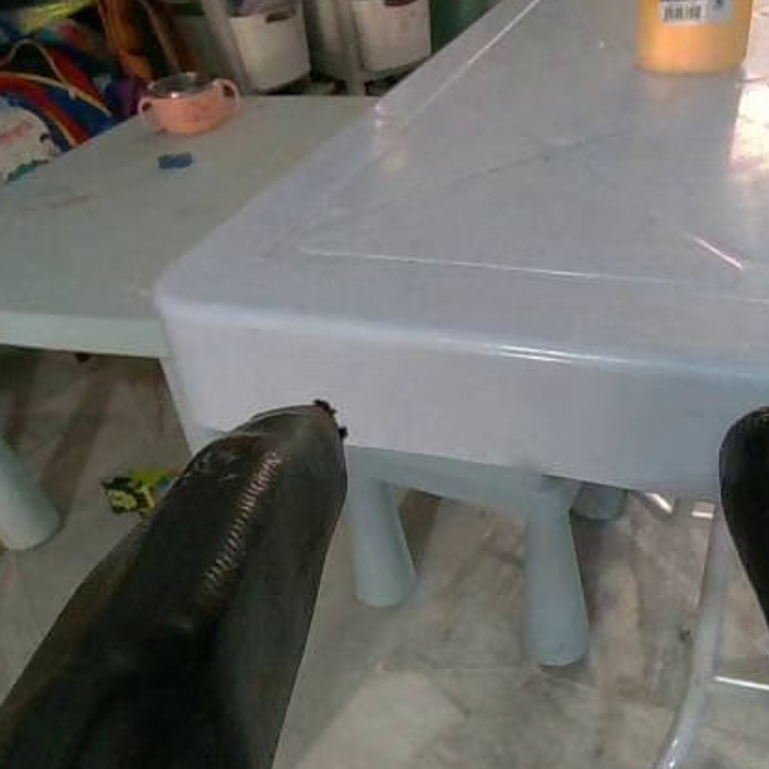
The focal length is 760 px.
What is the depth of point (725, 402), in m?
0.17
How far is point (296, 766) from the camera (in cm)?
85.1
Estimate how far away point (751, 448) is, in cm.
9.7
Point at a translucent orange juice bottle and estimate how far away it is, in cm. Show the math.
Pixel: (694, 0)
Endpoints: (638, 16), (749, 16)
Apparent size = 749 - 638 = 111 px
Physical size ~ 4.9 cm
Depth = focal length * physical size / apparent size = 760 * 4.9 / 111 = 33.5 cm
